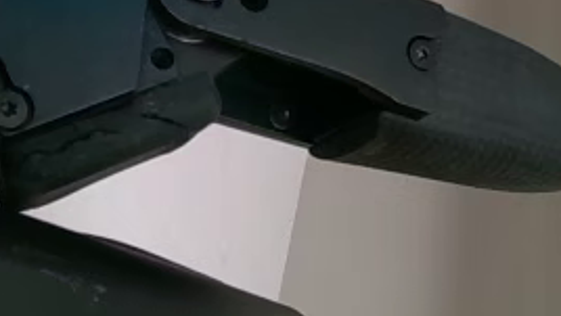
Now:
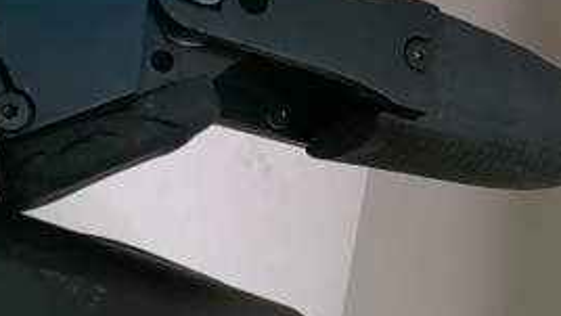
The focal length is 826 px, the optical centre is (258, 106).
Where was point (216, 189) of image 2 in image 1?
hidden
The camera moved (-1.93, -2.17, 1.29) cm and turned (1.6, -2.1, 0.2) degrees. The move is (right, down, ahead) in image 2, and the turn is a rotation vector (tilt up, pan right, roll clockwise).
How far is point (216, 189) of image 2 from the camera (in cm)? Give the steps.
Match in image 1: hidden, so can't triangulate
Depth by eye ≈ 45.0 cm
